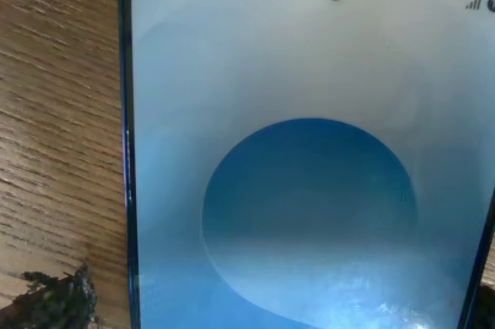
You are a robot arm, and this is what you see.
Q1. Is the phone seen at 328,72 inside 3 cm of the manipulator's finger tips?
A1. No.

